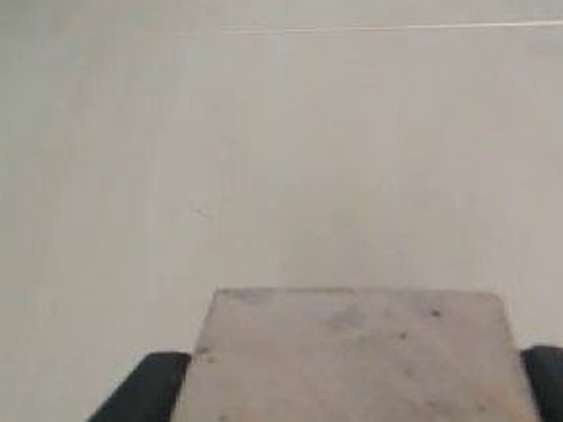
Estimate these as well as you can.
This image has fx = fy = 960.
1. How long would a straight line from the spot at pixel (425, 118) to the spot at pixel (460, 239) be?
A. 5.4 inches
B. 8.5 inches
C. 13.2 inches
A.
2. camera to the spot at pixel (485, 407) distance pls
A. 2.6 inches
B. 3.8 inches
B.
3. Which is nearer in depth, the spot at pixel (210, 16) or the spot at pixel (425, 118)?
A. the spot at pixel (210, 16)
B. the spot at pixel (425, 118)
B.
4. What's the depth of the spot at pixel (460, 239) in this frame?
A. 20.9 inches
B. 43.7 inches
A.
